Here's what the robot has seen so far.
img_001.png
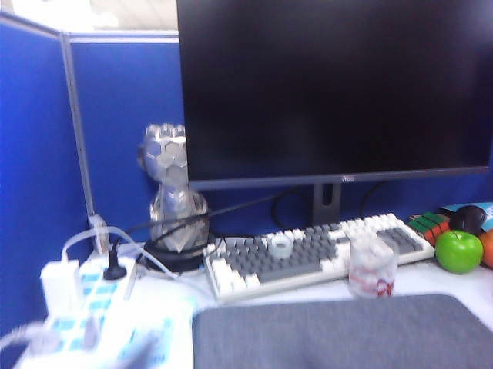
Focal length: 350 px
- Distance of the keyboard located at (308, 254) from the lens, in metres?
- 0.661 m
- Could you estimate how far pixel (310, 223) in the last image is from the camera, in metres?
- 0.817 m
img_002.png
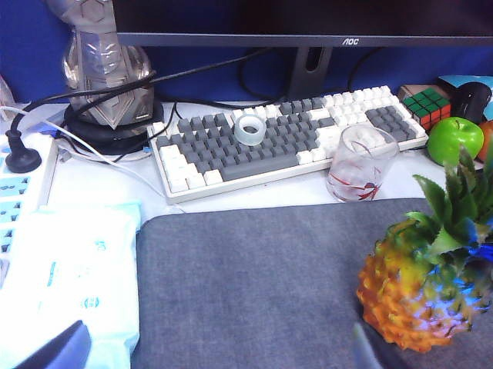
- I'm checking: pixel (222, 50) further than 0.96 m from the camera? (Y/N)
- N
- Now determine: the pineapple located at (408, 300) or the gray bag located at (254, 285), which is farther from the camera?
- the gray bag
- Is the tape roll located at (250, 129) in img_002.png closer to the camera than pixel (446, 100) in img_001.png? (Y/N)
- Y
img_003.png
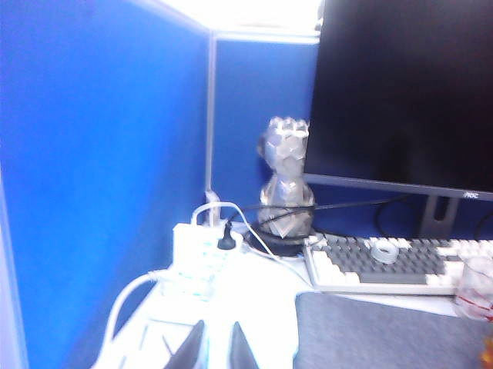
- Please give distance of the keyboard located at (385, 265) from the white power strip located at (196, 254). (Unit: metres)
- 0.343 m
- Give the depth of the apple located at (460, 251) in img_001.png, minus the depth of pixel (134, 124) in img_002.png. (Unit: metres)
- 0.120 m
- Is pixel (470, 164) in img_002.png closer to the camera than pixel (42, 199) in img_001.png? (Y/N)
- Y
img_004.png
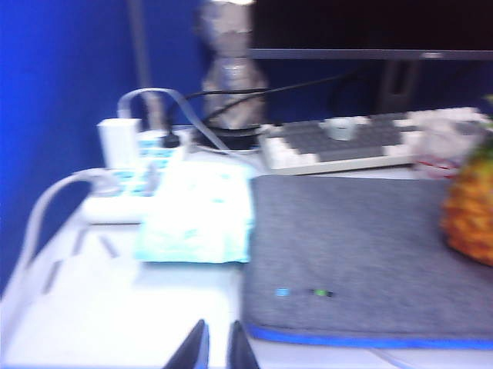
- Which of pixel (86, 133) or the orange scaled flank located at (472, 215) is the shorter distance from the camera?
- the orange scaled flank located at (472, 215)
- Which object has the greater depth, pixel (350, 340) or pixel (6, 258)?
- pixel (6, 258)
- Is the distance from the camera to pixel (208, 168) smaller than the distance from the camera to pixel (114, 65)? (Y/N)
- Y
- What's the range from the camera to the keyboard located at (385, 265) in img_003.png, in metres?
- 0.643 m
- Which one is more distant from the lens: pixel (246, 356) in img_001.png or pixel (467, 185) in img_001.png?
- pixel (467, 185) in img_001.png
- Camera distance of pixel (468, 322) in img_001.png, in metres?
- 0.498 m
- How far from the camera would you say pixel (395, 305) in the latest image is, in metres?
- 0.303 m
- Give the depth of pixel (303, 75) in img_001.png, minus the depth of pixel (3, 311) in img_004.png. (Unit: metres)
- 0.286 m
